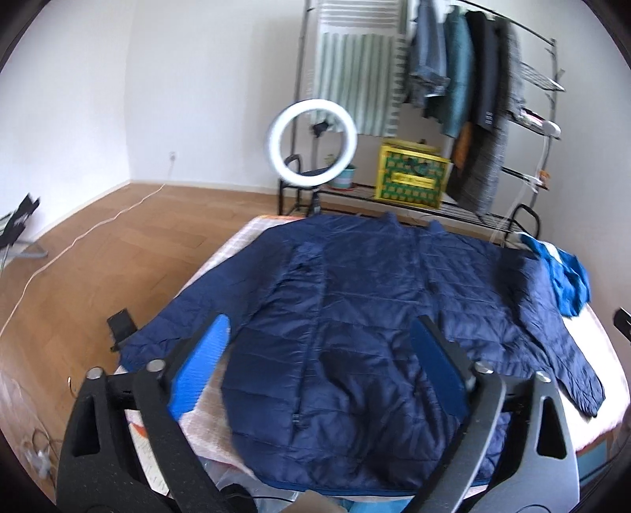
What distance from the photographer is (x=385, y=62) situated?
0.817m

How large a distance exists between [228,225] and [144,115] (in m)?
1.583

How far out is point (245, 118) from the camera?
1.483 meters

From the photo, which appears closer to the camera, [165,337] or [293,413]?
[293,413]

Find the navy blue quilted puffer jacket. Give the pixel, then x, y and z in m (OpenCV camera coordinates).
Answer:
(355, 324), at (0.060, 0.115, 0.351)

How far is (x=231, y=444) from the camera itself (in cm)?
19.2

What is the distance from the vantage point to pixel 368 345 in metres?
0.318

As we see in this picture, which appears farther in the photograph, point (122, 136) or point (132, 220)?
point (122, 136)

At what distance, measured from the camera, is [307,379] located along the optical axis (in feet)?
0.854

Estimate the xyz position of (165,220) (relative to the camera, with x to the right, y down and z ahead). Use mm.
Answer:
(-951, -174, 1315)

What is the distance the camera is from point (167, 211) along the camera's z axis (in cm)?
141.9

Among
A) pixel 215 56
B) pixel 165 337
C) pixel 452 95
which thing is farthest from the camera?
pixel 215 56

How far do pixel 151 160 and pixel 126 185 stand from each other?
473 mm

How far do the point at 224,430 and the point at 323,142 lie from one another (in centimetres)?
148.7

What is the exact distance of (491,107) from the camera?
2.080 ft

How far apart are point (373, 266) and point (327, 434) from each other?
0.341 m

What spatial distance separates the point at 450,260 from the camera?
0.520 metres

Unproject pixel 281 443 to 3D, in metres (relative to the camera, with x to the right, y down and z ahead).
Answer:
(-0.035, 0.200, 0.185)
